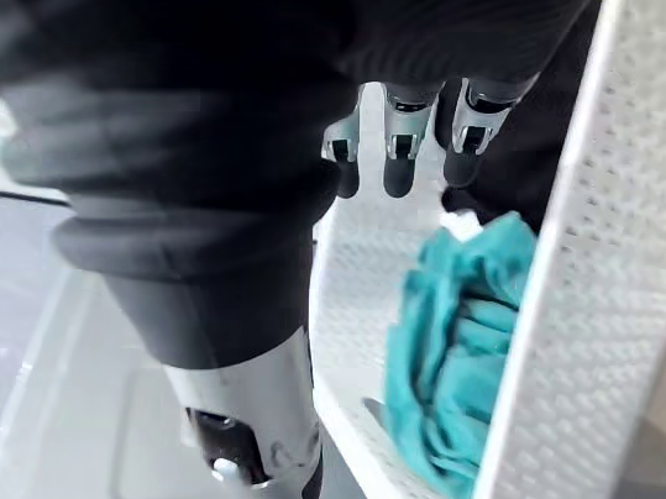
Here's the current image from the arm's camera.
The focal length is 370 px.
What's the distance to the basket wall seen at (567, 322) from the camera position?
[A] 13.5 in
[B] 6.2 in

[B]

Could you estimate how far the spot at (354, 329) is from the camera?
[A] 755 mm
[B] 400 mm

[B]

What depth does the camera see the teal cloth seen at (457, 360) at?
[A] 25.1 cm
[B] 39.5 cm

[A]

